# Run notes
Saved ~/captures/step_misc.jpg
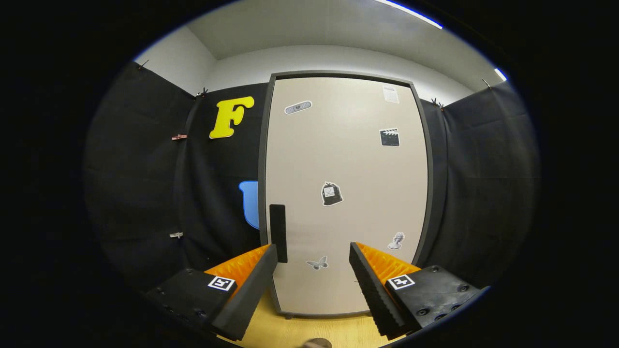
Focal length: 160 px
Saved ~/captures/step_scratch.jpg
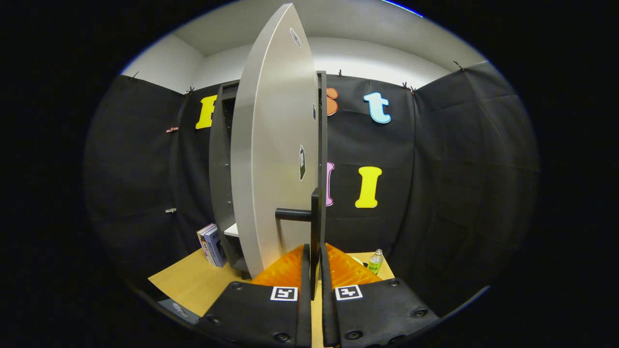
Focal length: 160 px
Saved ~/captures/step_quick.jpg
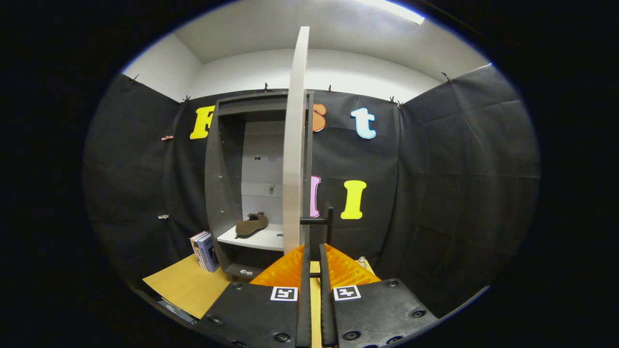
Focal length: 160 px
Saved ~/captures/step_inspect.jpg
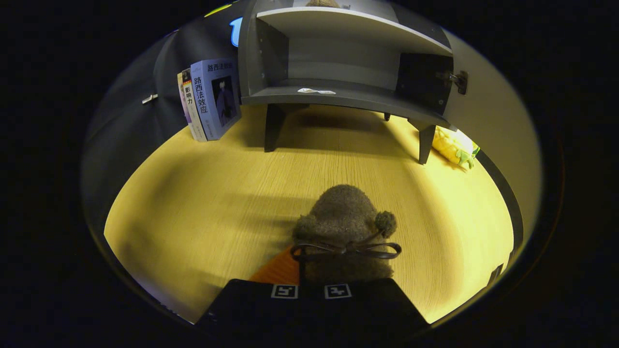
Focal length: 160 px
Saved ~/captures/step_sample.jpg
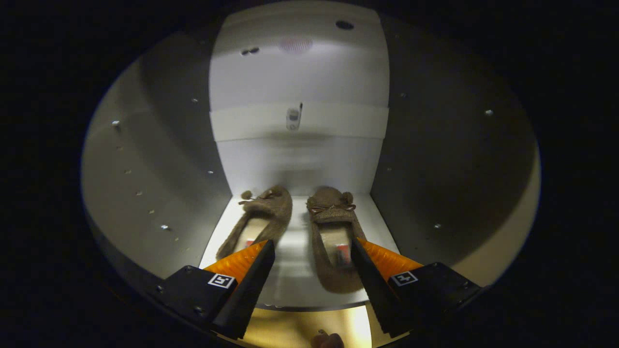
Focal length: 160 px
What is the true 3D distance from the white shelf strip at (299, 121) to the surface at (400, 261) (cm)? 26.5 cm.
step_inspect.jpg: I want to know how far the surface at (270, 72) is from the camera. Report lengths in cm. 23.3 cm.
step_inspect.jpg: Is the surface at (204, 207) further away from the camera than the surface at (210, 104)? Nope.
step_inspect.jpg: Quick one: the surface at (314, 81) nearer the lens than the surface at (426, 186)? Nope.
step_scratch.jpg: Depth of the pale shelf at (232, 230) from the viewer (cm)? 49.6 cm.
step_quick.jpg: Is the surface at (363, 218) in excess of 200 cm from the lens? Nope.
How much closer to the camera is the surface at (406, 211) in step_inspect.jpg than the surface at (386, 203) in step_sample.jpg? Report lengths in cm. 9.2 cm.
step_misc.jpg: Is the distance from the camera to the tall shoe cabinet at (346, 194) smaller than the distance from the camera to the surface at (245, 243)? Yep.
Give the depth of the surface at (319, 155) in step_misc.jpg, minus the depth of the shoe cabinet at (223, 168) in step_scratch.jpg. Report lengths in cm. -19.1 cm.
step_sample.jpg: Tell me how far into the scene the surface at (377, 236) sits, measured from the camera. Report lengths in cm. 25.1 cm.
